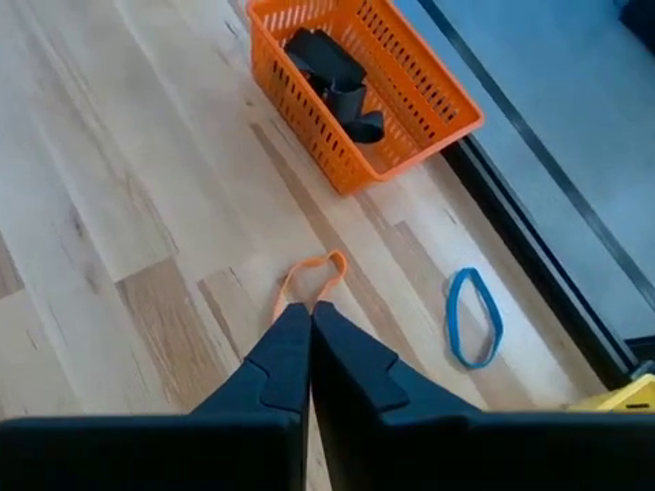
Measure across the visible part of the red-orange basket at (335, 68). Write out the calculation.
Physical size ≈ 11.6 cm
Edge pixels: (287, 120), (412, 28)
Size in pixels = √((412 − 287)² + (120 − 28)²) = 155 px
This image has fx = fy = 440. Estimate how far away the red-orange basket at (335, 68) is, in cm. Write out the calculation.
Depth = focal length × physical size / size in pixels = 440 × 11.6 / 155 = 32.9 cm
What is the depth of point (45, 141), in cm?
28.4
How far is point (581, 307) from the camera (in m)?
0.328
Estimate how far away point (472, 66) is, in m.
1.779
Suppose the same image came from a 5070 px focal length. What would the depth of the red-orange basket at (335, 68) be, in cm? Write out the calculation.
Depth = focal length × physical size / size in pixels = 5070 × 11.6 / 155 = 379.4 cm
